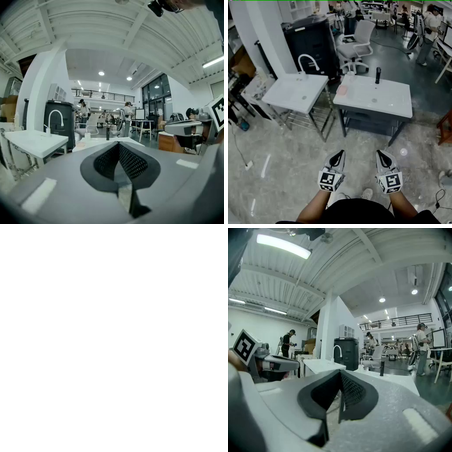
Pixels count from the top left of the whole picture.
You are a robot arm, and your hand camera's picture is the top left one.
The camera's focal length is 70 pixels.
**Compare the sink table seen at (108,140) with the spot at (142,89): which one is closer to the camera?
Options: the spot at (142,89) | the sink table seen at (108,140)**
the sink table seen at (108,140)

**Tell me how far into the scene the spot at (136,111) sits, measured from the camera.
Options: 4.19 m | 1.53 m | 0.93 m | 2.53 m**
2.53 m

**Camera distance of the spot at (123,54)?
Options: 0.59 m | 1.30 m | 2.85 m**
1.30 m

